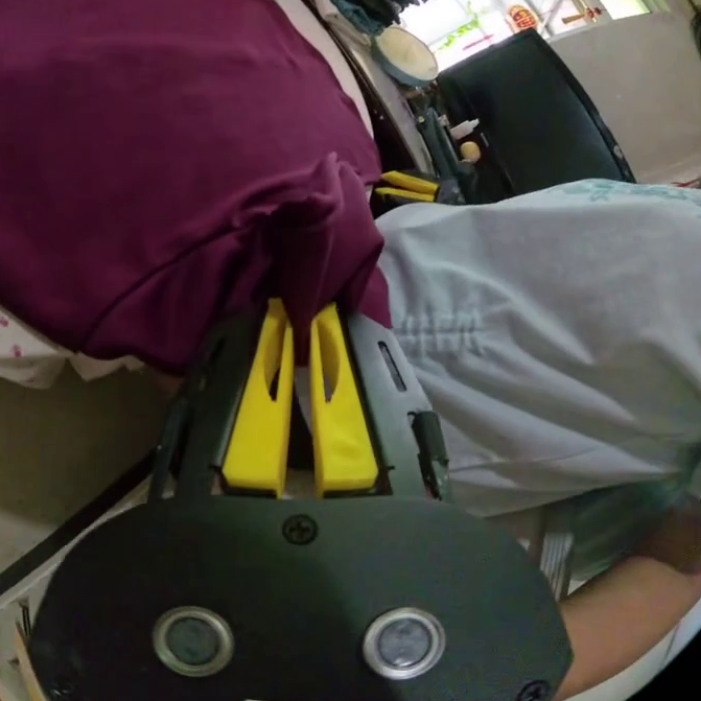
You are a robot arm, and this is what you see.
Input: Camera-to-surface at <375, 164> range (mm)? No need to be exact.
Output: It's 582 mm away.
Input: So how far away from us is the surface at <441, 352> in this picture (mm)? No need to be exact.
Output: The depth is 233 mm.
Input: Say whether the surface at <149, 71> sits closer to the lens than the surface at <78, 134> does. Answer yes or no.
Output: no
